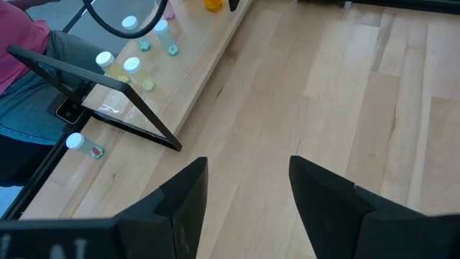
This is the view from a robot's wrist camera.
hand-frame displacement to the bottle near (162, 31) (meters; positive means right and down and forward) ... [-0.122, -0.071, 0.318]
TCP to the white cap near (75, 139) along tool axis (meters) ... 0.242
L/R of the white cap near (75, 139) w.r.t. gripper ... left
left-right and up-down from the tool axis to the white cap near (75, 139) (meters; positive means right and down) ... [-0.256, 0.091]
